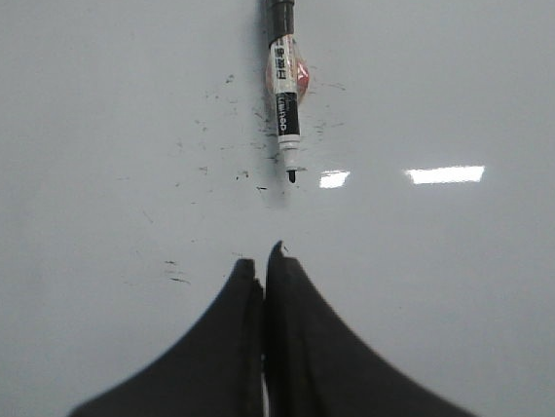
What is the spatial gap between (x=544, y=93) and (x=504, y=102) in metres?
0.027

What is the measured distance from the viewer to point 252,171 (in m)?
0.332

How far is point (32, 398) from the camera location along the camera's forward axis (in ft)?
1.099

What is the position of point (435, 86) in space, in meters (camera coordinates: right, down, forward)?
(0.109, -0.085, 0.330)

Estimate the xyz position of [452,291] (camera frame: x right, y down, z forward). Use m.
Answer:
(0.116, 0.055, 0.325)

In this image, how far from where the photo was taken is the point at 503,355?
323 millimetres

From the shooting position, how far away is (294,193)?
1.086 feet

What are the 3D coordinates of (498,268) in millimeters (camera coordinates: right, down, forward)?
(147, 39, 325)

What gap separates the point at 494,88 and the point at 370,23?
9.6 centimetres

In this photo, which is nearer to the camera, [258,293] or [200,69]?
[258,293]

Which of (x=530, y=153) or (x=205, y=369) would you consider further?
(x=530, y=153)

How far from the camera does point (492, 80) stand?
1.080 ft

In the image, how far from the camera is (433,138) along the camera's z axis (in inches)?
12.96

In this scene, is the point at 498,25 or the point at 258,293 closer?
the point at 258,293

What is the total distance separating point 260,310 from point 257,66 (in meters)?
0.253

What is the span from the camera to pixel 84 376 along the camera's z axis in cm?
33.4

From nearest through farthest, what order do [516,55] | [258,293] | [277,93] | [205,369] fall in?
[205,369] < [258,293] < [277,93] < [516,55]

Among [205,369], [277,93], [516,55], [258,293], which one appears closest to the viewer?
[205,369]

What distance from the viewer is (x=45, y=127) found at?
33.8 cm

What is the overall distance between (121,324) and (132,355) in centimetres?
2.2

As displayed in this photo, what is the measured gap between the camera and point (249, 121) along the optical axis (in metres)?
0.334

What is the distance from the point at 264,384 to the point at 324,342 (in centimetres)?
2.6

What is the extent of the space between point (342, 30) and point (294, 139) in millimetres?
92
